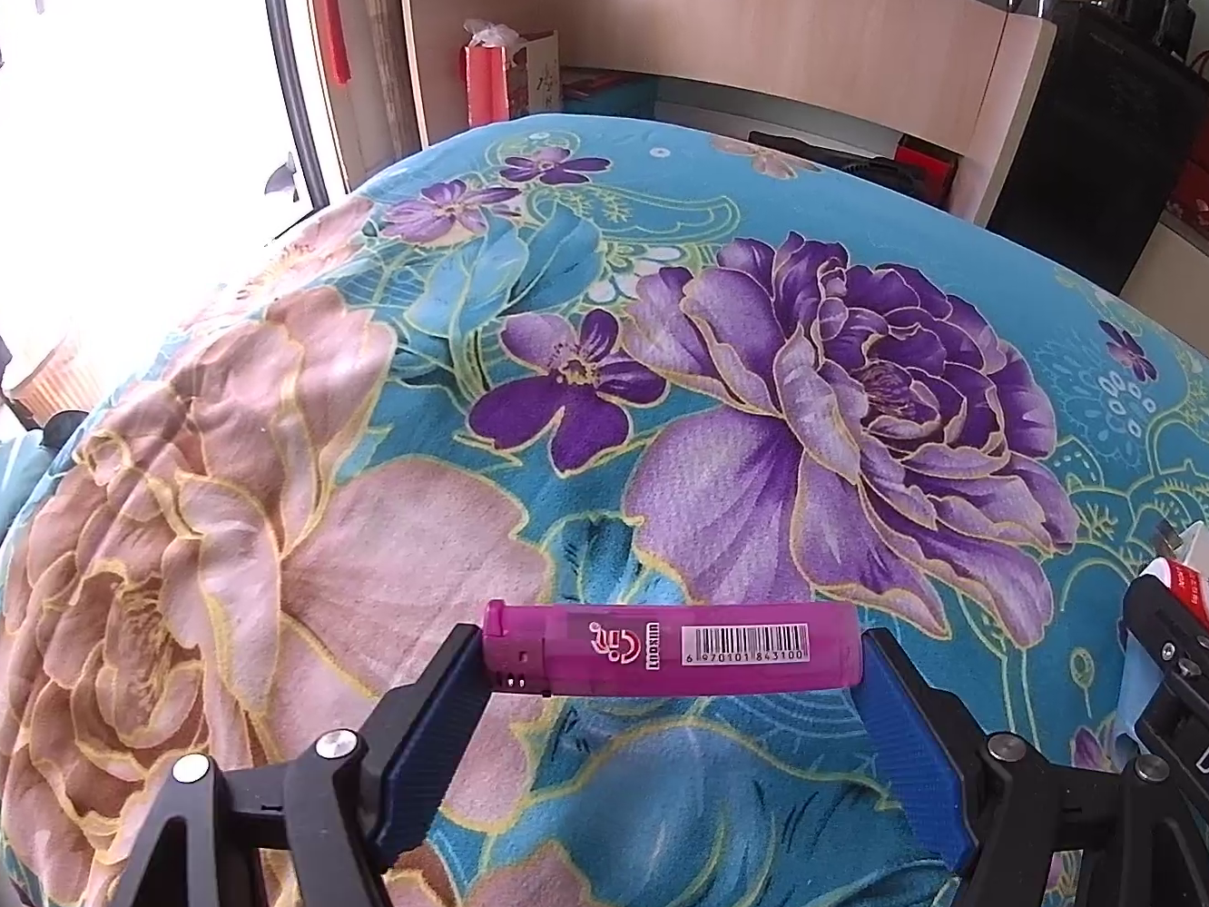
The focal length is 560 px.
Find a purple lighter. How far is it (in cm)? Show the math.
Location: (563, 649)
Opposite edges: (672, 606), (672, 695)
Apparent size = 695 − 606 = 89 px
Real size ≈ 1.8 cm
Distance from the camera = focal length × real size / apparent size = 560 × 1.8 / 89 = 11.3 cm
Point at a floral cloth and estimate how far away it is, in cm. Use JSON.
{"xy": [573, 359], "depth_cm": 19.3}
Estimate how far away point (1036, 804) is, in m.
0.06
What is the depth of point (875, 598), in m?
0.15
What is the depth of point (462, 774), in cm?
11.6
